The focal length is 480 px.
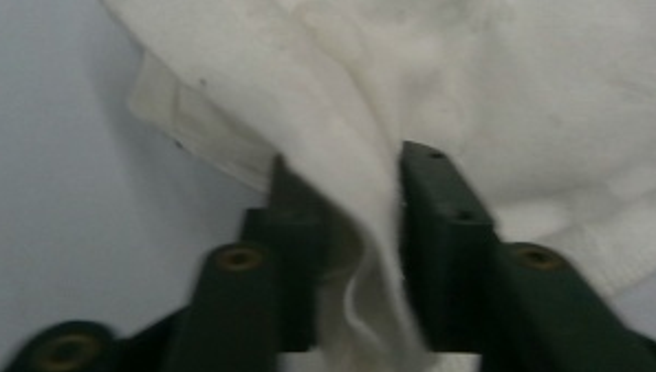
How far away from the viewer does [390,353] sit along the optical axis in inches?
3.37

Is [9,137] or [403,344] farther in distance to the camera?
[9,137]

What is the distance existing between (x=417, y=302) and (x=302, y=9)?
0.070m

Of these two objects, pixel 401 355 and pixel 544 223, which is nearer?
pixel 401 355

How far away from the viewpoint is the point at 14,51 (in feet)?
0.385

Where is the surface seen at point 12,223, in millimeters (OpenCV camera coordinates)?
(-73, 9, 108)

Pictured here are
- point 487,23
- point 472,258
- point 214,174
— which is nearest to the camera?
point 472,258

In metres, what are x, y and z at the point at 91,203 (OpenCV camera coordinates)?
(-0.056, 0.004, 0.111)

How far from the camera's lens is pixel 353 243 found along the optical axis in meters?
0.085

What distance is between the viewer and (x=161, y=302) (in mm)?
106

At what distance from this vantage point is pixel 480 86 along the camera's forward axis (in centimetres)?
11.7

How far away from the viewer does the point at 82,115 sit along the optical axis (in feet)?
0.378

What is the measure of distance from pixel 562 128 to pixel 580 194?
0.016 m

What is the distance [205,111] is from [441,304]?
5.6 cm

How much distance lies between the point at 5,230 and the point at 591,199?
0.440ft

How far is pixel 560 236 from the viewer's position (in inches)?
4.21

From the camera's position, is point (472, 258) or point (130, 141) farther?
point (130, 141)

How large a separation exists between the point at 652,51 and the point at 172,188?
12.4 cm

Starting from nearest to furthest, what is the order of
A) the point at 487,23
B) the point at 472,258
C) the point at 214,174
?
the point at 472,258 → the point at 214,174 → the point at 487,23

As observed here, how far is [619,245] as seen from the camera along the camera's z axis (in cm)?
10.5

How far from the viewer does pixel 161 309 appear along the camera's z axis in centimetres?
10.5

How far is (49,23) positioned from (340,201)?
0.310 feet

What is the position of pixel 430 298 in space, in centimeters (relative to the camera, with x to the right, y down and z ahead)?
(1.6, 1.8, 7.7)
